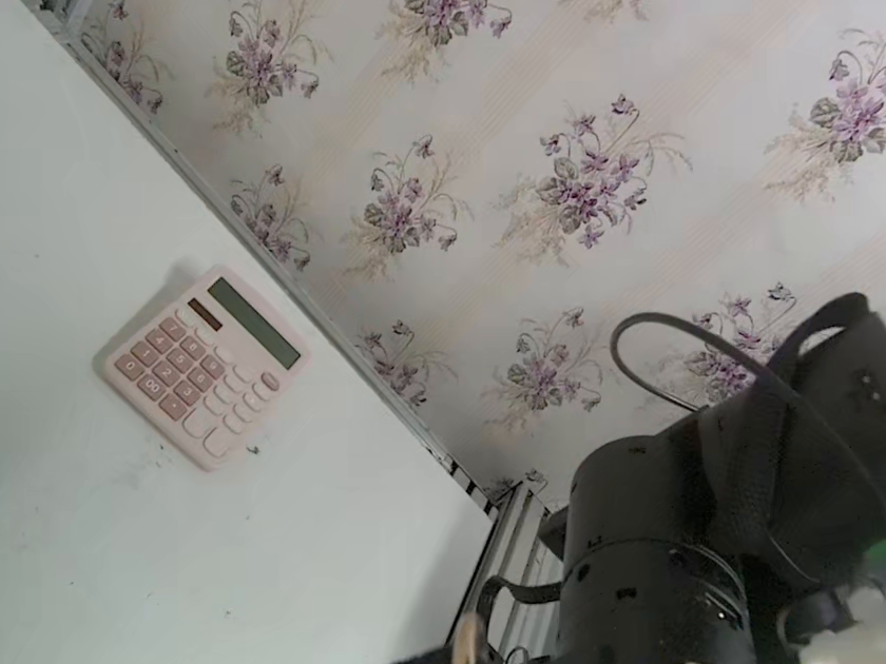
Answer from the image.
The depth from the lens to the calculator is 23.2 in.
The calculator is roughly 4.9 in across.
